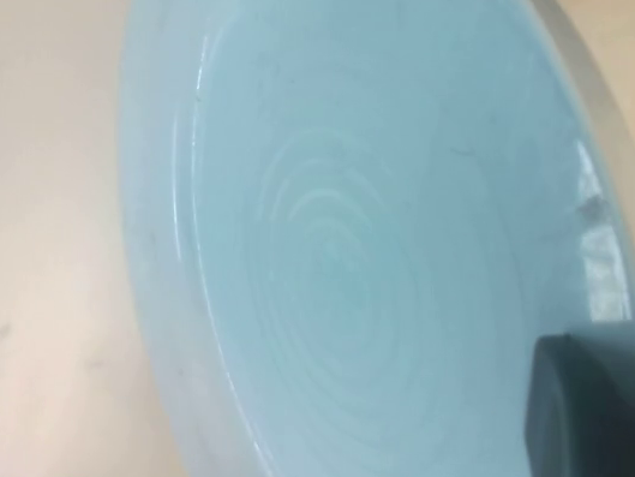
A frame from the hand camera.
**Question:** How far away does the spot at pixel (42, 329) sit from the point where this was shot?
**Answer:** 42.2cm

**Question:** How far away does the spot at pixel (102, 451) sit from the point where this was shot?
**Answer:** 38.8cm

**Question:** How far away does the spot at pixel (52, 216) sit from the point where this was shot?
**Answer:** 42.3cm

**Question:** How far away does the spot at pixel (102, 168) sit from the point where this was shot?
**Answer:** 40.1cm

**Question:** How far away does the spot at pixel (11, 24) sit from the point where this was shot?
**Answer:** 45.1cm

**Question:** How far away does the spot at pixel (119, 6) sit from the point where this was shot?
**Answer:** 40.2cm

